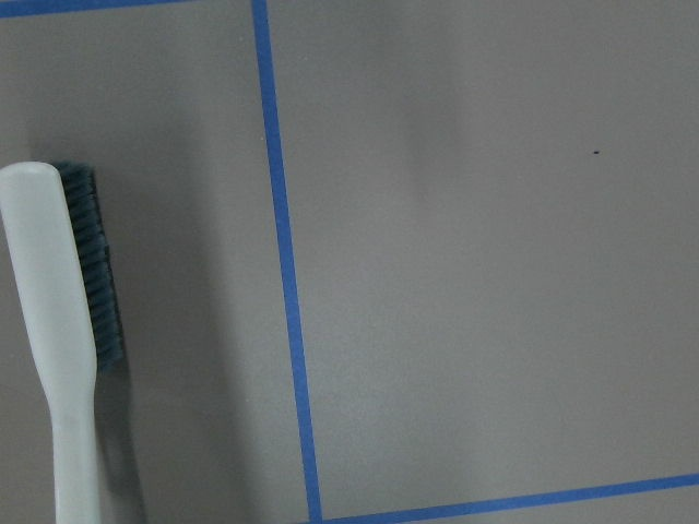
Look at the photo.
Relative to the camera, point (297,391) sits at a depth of 14.9 inches.
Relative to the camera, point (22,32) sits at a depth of 13.2 inches.
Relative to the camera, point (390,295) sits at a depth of 14.6 inches.
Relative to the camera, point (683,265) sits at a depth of 14.9 inches.
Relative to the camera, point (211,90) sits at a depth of 13.6 inches.
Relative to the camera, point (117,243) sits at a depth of 14.1 inches.
